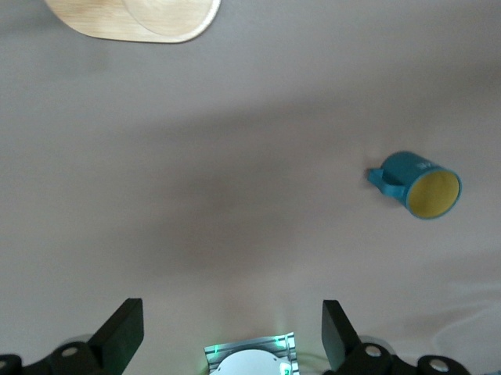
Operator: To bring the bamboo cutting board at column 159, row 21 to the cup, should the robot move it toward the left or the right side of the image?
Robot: right
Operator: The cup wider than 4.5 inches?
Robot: no
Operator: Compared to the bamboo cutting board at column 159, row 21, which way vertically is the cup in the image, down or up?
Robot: down
